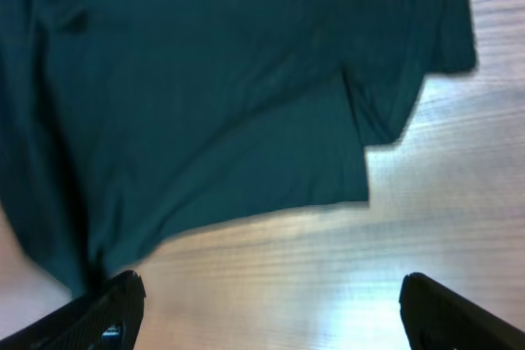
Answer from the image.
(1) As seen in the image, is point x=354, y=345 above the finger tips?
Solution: no
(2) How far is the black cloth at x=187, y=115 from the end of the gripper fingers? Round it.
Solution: 11 inches
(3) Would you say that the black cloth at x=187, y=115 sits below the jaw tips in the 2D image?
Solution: no
